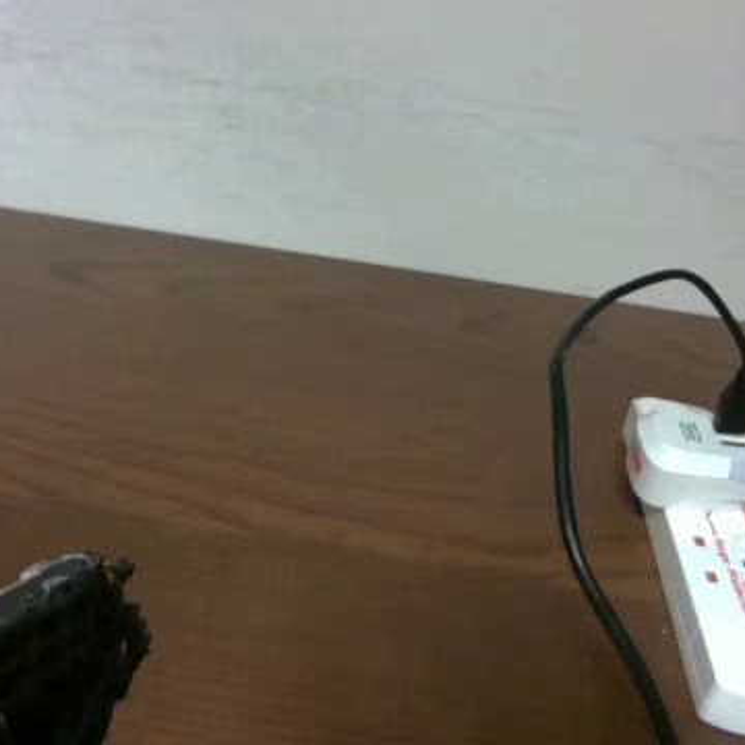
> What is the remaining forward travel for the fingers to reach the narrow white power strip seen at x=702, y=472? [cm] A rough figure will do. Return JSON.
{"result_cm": 22}
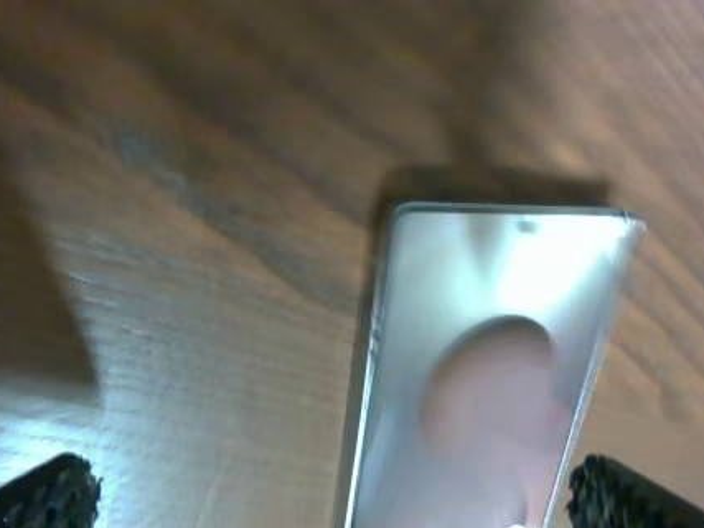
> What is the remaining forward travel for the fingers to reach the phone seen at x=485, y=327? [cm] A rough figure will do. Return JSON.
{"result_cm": 5}
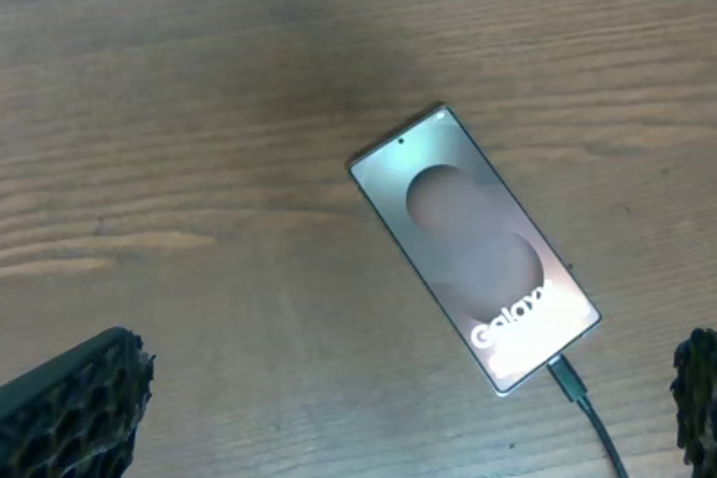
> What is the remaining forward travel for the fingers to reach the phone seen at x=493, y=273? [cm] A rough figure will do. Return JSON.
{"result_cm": 21}
